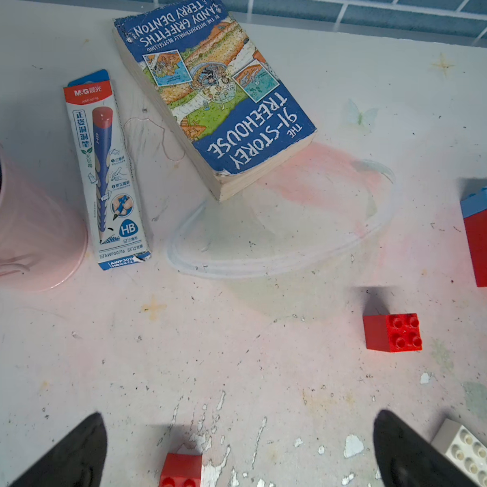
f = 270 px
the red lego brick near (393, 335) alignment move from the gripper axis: 14.0 cm to the right, 8.2 cm down.
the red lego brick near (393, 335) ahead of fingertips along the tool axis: 13.1 cm.
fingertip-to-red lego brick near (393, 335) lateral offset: 14.0 cm to the right.
